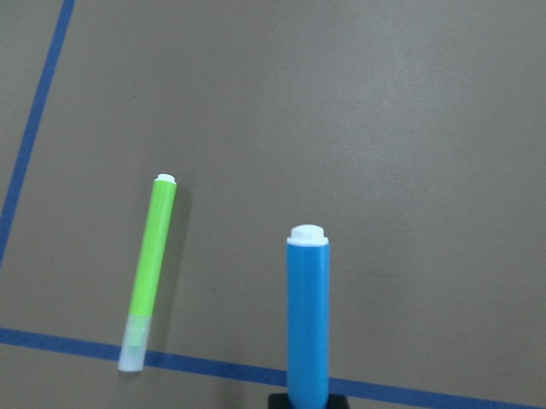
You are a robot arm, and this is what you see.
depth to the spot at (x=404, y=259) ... 27 cm
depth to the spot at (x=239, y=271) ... 27 cm
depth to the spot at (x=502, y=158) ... 28 cm
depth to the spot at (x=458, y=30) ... 31 cm
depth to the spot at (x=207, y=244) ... 28 cm
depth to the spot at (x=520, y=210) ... 28 cm
